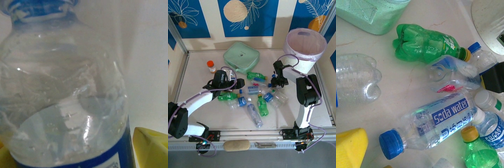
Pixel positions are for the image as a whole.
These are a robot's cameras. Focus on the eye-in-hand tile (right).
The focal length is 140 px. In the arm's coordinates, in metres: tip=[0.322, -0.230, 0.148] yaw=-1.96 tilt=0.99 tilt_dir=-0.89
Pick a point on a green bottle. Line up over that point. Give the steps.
Green bottle: at (426, 42)
Spot straight below the gripper: (391, 136)
Offset right in the picture ≈ 0.035 m
Offset up in the picture ≈ 0.140 m
Picture right, in the arm's axes = (cos(yaw), sin(yaw)) = (cos(-1.96), sin(-1.96)) = (-0.379, -0.925)
Picture up, in the arm's axes = (-sin(yaw), cos(yaw)) = (0.925, -0.379)
Move = offset right * picture right + offset up * picture up = 0.035 * (-0.379, -0.925) + 0.140 * (0.925, -0.379) = (0.116, -0.085) m
New position = tip + move = (0.322, -0.230) + (0.116, -0.085) = (0.438, -0.315) m
Length of the move = sqrt(0.116^2 + (-0.085)^2) = 0.144 m
Already lined up (within 0.02 m)? 0.144 >= 0.02, so no
